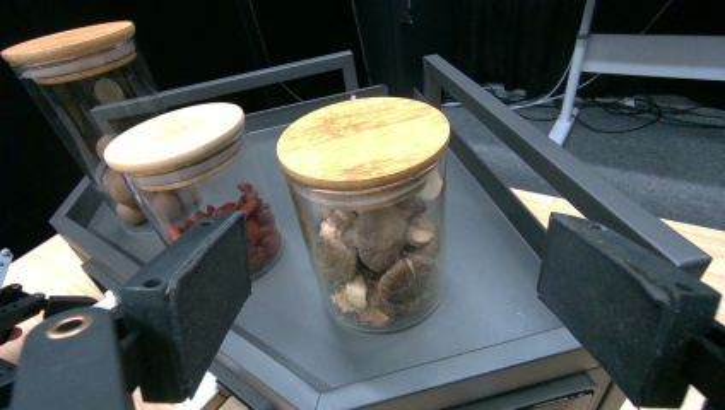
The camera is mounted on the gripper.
[request] Relative to the camera, where is the round bamboo lid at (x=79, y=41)? Axes are x right, y down, z forward; units are m.
[reply] (-0.148, -0.087, 0.194)
[request] Please state where the mushroom jar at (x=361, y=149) is relative to the camera as three numbers (x, y, z) in m, using axes x right, y down, z forward.
[reply] (0.000, -0.020, 0.134)
